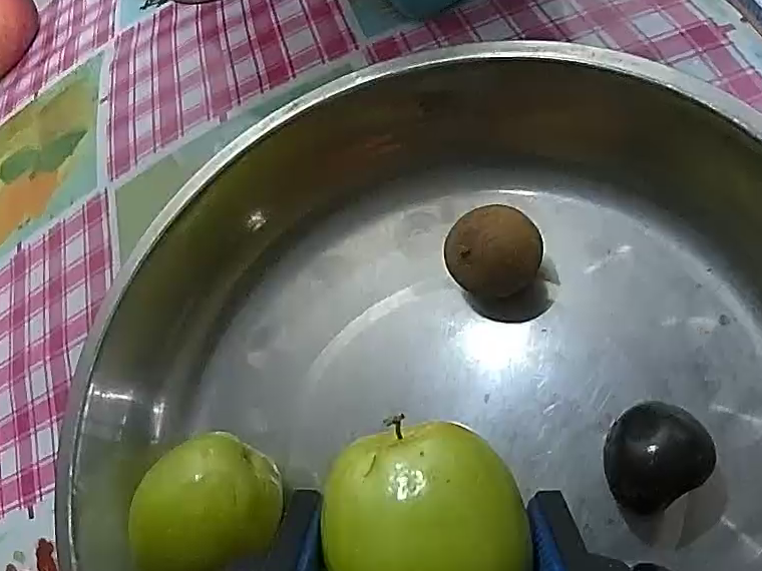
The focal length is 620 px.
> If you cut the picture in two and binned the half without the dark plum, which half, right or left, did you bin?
left
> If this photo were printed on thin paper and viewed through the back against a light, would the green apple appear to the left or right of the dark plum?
right
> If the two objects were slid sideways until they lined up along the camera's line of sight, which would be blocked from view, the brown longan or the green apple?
the brown longan
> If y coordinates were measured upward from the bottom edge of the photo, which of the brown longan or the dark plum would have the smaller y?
the dark plum
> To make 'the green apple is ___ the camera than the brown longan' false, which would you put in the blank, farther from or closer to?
farther from
